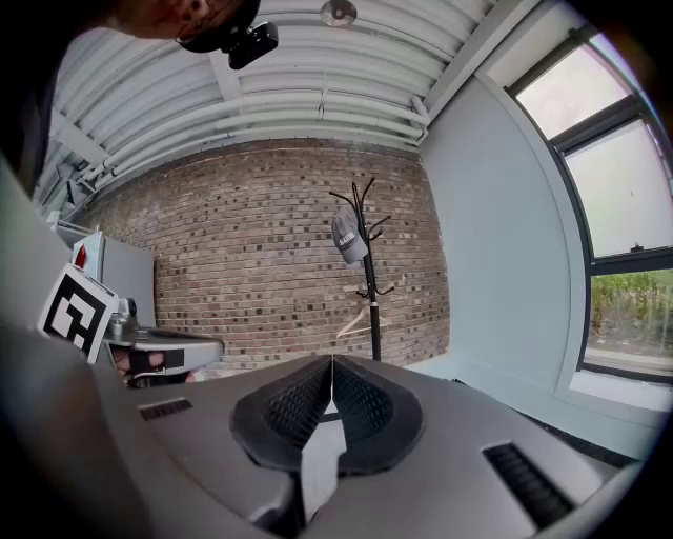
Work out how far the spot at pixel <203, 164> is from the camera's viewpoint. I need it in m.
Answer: 1.10
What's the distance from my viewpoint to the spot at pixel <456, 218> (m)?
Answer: 1.24
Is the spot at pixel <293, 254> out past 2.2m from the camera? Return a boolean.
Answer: false
